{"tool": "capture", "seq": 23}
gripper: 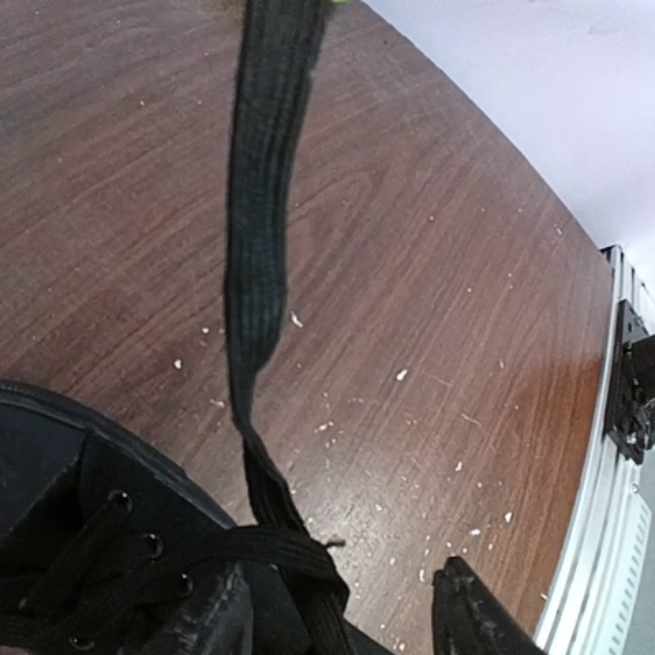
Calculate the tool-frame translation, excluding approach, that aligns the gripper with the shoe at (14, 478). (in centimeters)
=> left by 9.7cm; up by 0.5cm
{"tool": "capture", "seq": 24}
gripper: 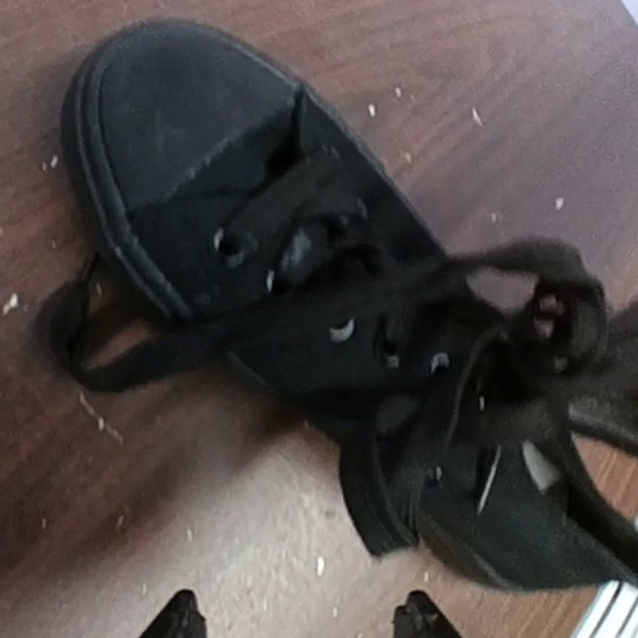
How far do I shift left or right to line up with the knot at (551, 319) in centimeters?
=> right by 6.2cm
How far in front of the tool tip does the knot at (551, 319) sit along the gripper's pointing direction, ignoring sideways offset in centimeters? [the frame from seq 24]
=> 4.6cm
